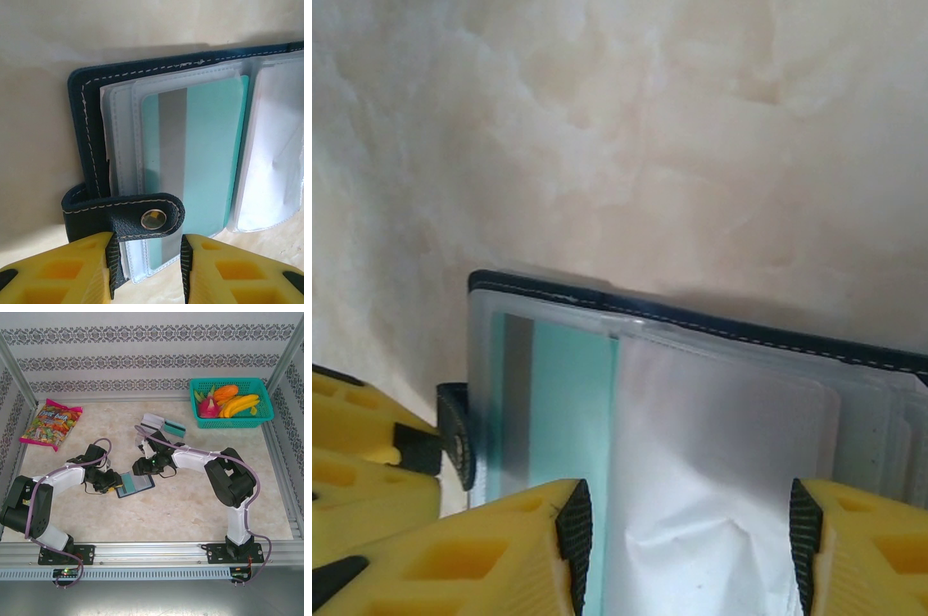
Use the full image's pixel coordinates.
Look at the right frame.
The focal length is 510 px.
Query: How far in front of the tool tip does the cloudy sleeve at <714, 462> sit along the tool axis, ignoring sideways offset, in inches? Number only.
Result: 0.6
